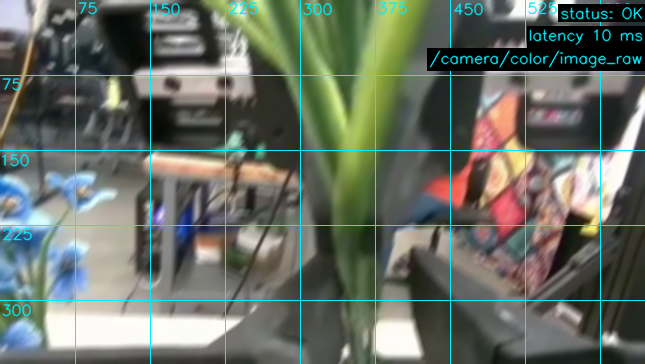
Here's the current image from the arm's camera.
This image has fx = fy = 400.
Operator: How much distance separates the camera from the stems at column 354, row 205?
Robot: 0.09 m.
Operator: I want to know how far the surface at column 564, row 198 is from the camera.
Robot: Depth: 2.50 m.
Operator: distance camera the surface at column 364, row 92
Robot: Depth: 0.08 m.
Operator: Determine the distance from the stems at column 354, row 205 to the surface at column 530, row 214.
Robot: My estimate is 3.13 m.
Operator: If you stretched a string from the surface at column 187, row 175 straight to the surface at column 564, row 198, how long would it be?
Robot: My estimate is 2.28 m.
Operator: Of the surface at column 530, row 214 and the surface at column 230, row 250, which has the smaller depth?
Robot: That's the surface at column 230, row 250.
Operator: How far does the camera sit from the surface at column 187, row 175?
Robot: 1.85 m.
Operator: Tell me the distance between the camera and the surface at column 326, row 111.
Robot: The camera is 0.08 m from the surface at column 326, row 111.
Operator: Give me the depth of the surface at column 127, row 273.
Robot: Estimated at 2.19 m.
